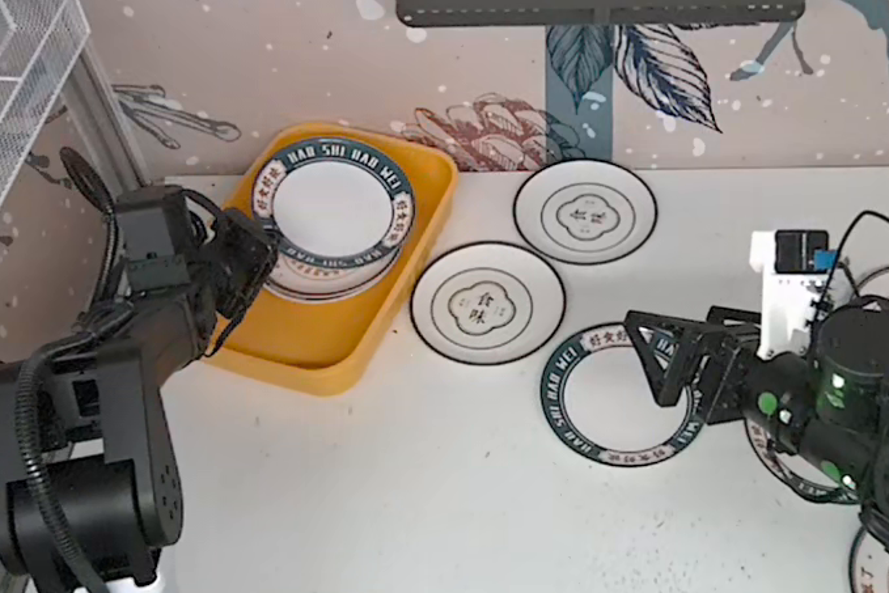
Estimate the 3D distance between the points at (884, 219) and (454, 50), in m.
0.687
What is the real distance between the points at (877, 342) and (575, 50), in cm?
65.9
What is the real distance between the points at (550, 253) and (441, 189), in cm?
15.0
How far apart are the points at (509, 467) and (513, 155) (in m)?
0.442
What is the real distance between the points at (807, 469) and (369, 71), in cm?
73.6
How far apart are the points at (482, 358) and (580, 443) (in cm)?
14.9
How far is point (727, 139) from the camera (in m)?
1.229
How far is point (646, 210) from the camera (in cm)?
118.4
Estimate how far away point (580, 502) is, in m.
0.955
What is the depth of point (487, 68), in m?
1.149
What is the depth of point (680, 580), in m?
0.898
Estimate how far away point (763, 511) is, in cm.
94.4
